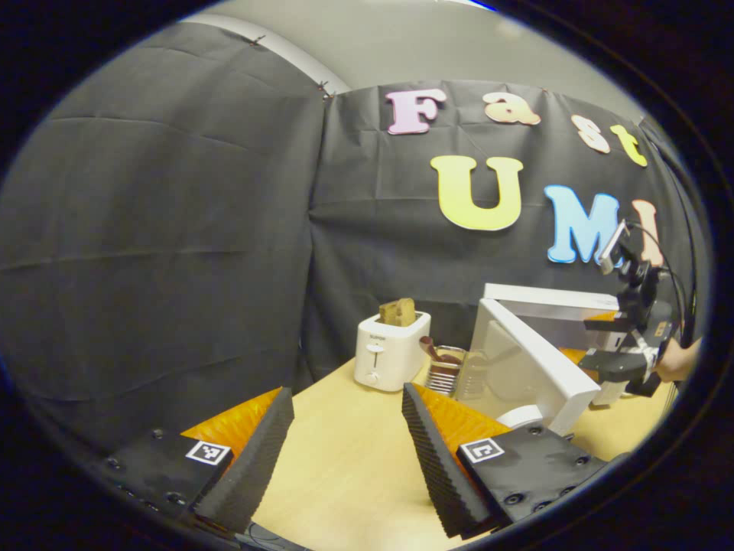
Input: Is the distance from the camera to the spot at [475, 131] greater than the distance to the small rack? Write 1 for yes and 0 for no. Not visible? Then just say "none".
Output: 1
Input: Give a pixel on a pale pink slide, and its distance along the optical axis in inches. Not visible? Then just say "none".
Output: none
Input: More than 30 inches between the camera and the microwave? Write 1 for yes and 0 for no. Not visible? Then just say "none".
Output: 0
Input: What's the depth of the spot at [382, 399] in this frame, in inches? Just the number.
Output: 18.5
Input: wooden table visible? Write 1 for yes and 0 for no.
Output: 1
